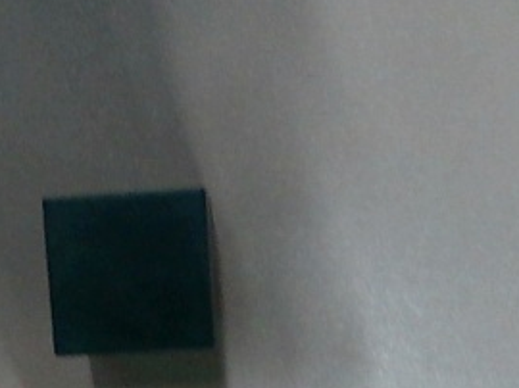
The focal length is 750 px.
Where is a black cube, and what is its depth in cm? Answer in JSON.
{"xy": [129, 256], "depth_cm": 15.5}
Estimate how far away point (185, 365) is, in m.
0.189
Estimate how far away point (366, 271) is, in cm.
18.6
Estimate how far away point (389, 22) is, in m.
0.182
